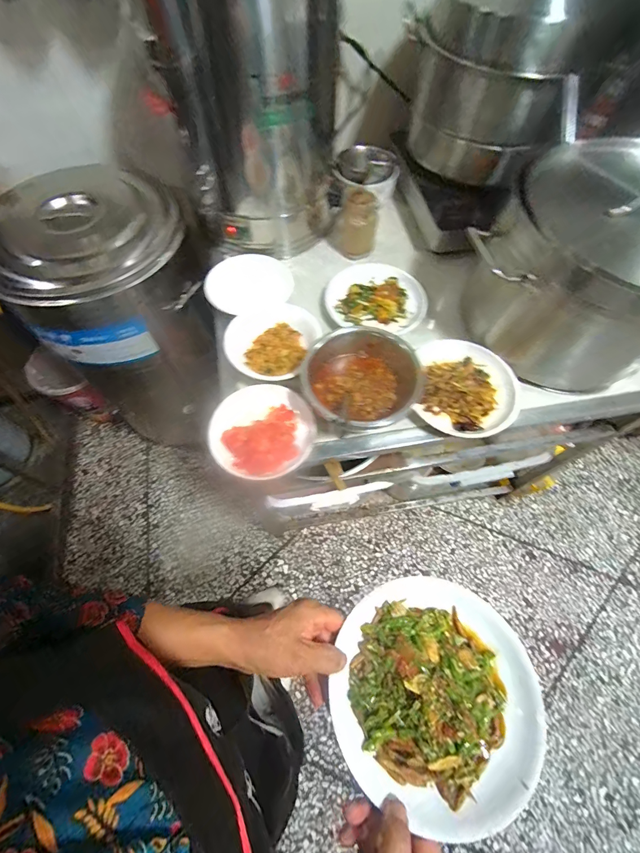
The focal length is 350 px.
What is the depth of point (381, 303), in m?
0.699
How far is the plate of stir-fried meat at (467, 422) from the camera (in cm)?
62.6
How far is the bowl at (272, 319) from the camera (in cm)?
65.4
